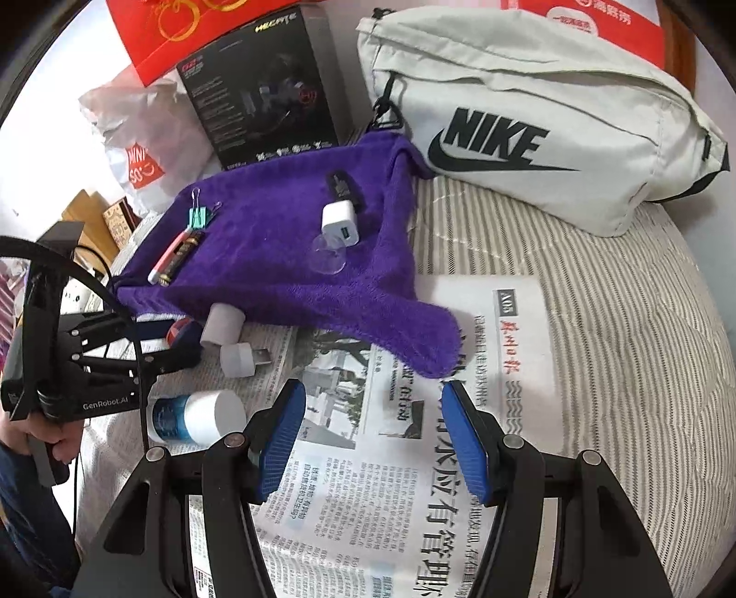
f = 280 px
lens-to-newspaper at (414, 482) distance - 12.8 centimeters
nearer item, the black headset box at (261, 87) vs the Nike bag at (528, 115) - The Nike bag
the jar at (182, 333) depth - 19.3 centimeters
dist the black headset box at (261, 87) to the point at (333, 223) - 26.6 centimeters
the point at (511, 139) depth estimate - 18.0 centimeters
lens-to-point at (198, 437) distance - 13.8 centimeters
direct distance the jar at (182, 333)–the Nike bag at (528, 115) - 33.0 centimeters
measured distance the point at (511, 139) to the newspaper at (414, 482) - 25.5 centimeters
